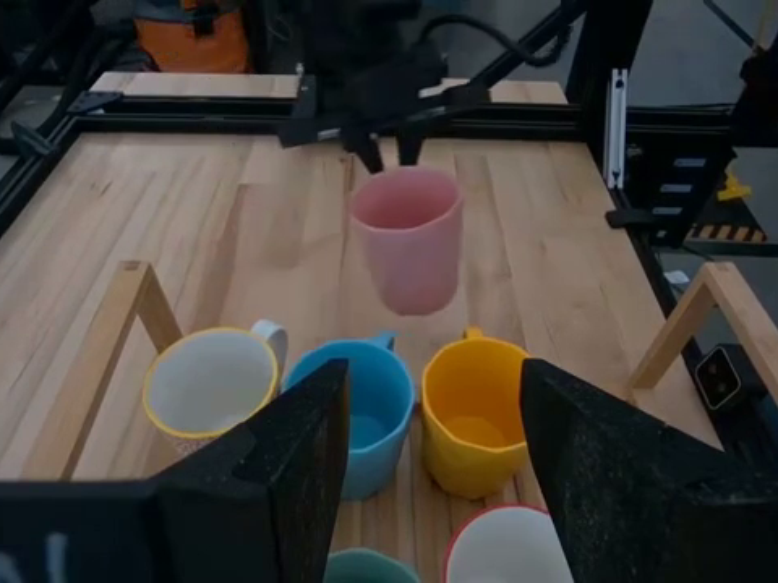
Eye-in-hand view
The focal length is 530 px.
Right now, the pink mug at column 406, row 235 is 12 in from the gripper tips.
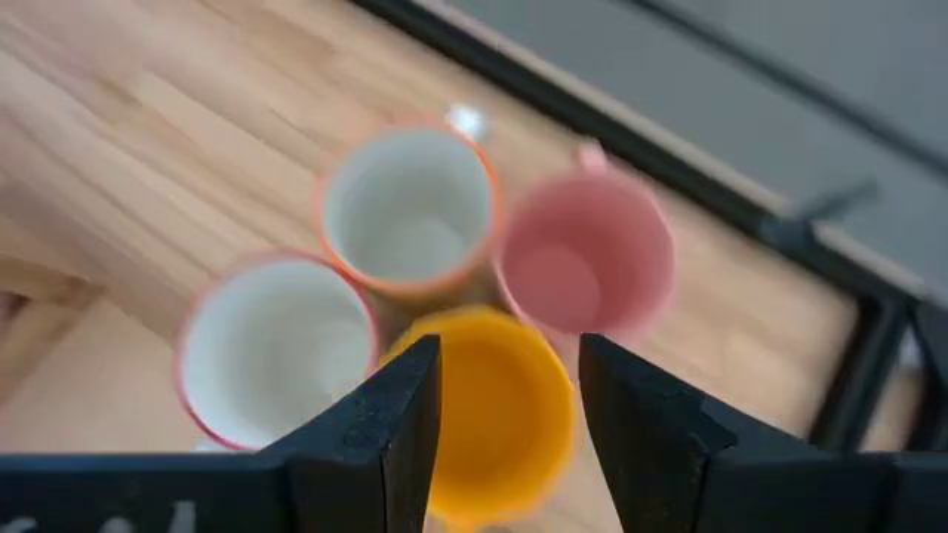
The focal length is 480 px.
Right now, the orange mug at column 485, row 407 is 5 in from the gripper tips.
